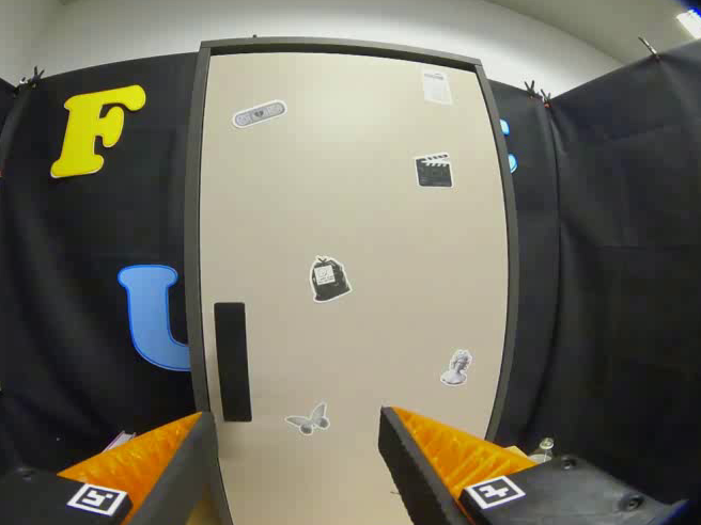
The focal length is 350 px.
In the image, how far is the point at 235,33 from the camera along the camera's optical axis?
822 millimetres

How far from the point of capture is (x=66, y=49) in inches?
25.94

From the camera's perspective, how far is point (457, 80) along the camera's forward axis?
404 mm

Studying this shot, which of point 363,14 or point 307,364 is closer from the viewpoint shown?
point 307,364

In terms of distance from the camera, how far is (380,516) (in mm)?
386

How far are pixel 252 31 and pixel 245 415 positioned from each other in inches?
45.55

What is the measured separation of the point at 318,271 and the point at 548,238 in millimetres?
953

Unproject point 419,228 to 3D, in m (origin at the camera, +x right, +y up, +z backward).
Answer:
(0.078, 0.043, -0.388)

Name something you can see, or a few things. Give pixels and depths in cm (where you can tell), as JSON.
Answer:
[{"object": "square black-and-white marker", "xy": [97, 498]}, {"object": "butterfly", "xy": [309, 423], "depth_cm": 36.6}, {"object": "pale bust", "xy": [455, 367], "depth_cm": 39.3}, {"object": "black clapperboard", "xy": [434, 170], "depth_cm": 39.2}, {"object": "black vertical handle", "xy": [232, 361], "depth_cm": 35.3}, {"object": "white label", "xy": [437, 86], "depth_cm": 39.8}]

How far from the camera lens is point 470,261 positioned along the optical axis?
39.7cm

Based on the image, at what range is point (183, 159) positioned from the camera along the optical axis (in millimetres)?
749

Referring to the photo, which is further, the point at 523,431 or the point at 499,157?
the point at 523,431

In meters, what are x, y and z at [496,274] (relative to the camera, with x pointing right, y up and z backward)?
(0.179, -0.016, -0.402)

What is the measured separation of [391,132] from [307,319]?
26.4cm

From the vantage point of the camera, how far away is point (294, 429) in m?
0.363

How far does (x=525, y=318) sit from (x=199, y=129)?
107.9 cm

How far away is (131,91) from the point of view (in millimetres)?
704
